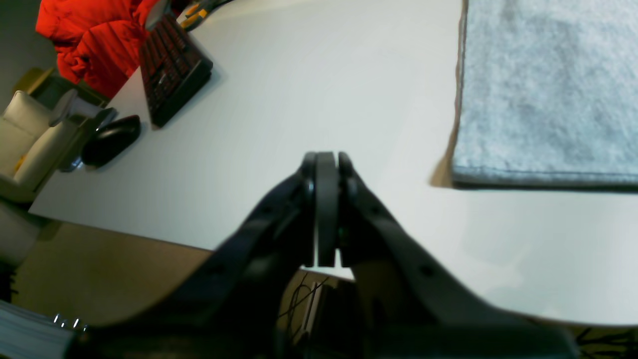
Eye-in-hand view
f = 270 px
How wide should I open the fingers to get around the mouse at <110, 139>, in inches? 1.9
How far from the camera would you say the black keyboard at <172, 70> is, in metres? 0.415
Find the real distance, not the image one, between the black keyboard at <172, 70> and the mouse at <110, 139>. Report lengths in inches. 5.5
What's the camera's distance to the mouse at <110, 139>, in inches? 16.1
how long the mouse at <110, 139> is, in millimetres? 109
